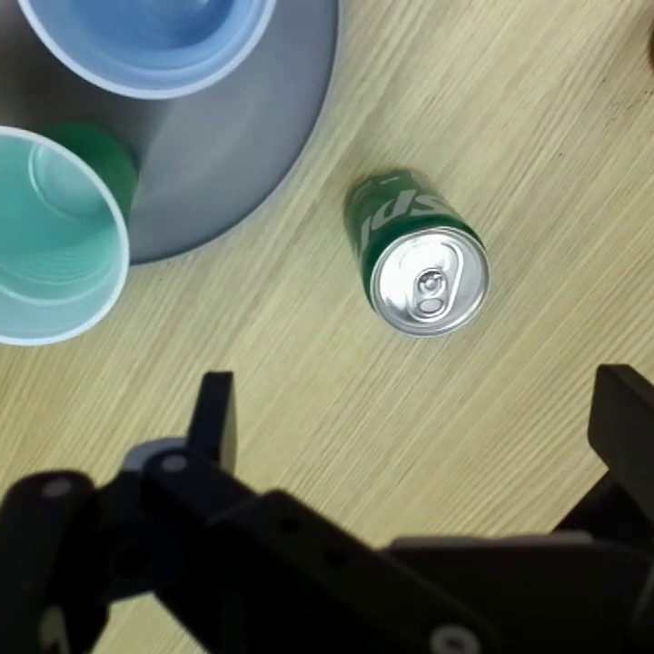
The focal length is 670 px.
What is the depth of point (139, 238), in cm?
38.9
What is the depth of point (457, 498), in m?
0.485
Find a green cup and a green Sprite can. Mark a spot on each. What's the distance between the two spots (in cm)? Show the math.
Green cup: at (14, 196), depth ≈ 32.2 cm
Green Sprite can: at (422, 260), depth ≈ 29.5 cm
Difference across the image ≈ 19.5 cm
Depth difference = 32.2 − 29.5 = 2.7 cm
Distance = √(difference across the image² + depth difference²) = √(19.5² + 2.7²) = 19.7 cm
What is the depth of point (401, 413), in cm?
45.4
